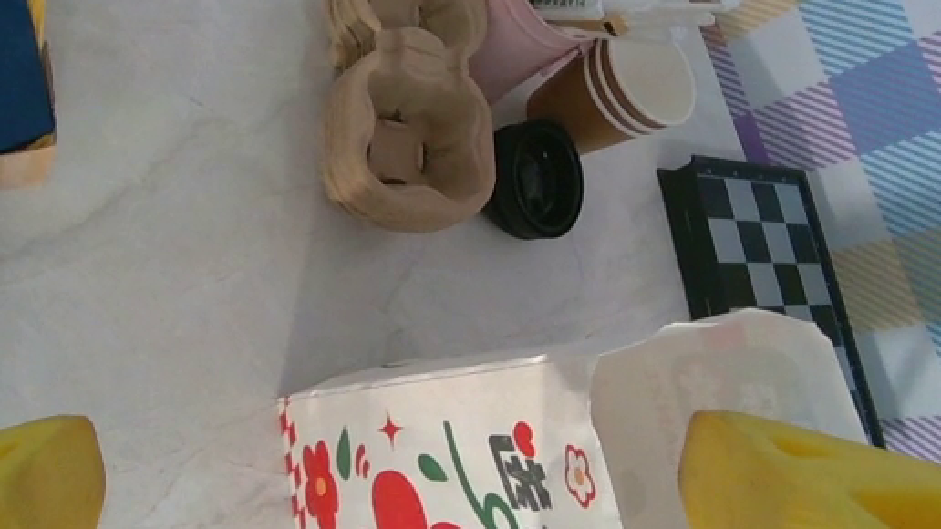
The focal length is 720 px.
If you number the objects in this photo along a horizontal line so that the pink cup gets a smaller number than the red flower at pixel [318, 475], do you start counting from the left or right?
Right.
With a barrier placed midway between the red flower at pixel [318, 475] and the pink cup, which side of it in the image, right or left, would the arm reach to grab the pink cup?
Right.
